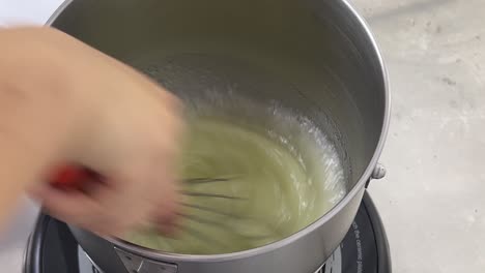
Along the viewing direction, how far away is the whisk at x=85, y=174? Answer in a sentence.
The camera is separated from the whisk at x=85, y=174 by 74.1 cm.
